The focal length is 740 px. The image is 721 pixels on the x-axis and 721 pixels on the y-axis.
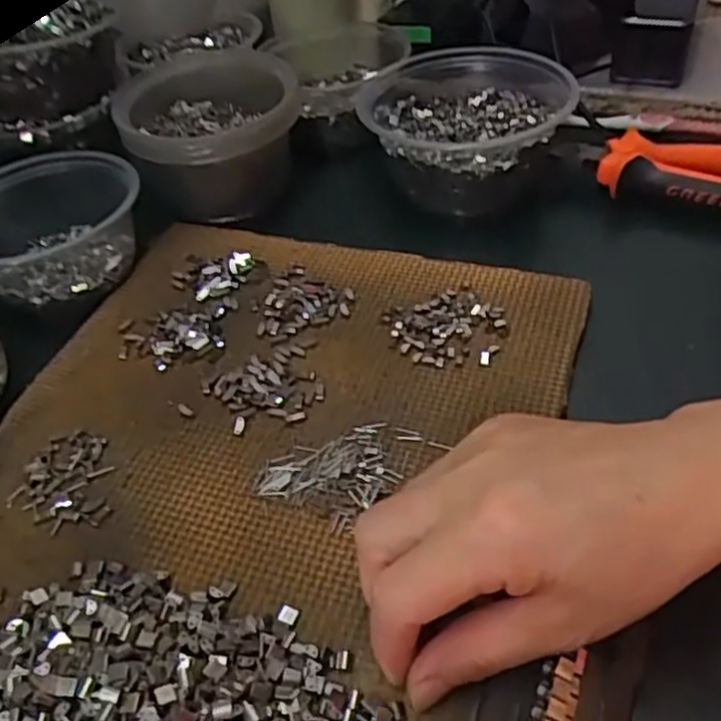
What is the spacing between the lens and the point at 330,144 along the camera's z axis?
53.2cm

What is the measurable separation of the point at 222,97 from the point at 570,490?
38.3 cm

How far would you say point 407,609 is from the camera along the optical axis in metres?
0.232

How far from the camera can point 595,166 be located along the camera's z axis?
0.475 m

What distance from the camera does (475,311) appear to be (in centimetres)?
39.4

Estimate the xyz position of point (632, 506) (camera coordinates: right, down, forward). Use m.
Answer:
(0.082, 0.044, 0.226)

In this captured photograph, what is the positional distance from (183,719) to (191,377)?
180 millimetres

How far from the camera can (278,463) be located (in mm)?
338

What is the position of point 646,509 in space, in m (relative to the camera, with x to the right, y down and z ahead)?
(0.087, 0.045, 0.226)

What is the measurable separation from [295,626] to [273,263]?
0.229 meters

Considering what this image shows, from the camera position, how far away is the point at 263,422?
1.164 ft

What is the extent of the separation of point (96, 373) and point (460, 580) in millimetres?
243

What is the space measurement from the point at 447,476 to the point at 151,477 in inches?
6.18

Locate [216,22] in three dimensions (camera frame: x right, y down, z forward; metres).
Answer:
(-0.118, -0.278, 0.612)

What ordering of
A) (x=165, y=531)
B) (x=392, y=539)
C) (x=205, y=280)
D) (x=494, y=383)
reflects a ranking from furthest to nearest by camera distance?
(x=205, y=280), (x=494, y=383), (x=165, y=531), (x=392, y=539)

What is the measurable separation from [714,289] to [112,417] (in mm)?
370

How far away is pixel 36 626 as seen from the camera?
0.282m

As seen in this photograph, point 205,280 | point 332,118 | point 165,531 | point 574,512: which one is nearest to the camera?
point 574,512

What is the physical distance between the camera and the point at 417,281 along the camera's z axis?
0.421 m

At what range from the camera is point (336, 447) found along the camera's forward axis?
34.0 cm

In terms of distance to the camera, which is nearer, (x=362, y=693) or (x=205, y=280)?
(x=362, y=693)

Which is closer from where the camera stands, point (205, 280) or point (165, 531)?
point (165, 531)

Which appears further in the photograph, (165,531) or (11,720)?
(165,531)
